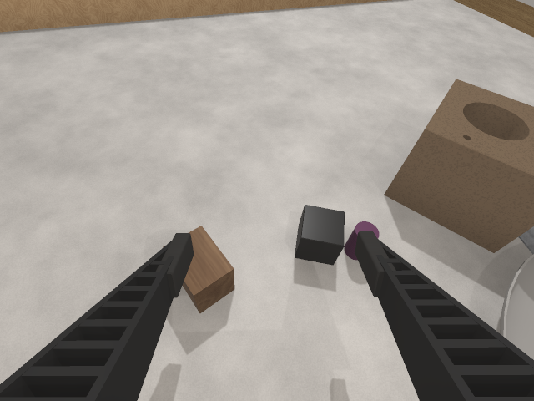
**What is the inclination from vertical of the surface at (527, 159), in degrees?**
90 degrees

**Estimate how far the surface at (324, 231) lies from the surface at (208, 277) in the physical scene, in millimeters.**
82 millimeters

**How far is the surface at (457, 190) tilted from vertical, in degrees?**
0 degrees

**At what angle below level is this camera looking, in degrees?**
51 degrees

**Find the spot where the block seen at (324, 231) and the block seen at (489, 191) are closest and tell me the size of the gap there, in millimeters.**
67 millimeters

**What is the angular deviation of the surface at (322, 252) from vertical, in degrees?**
0 degrees

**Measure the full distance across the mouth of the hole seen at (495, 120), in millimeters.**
47 millimeters

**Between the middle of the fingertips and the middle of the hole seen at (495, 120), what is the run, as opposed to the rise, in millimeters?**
200 millimeters

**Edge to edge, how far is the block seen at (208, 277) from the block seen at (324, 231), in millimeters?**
49 millimeters

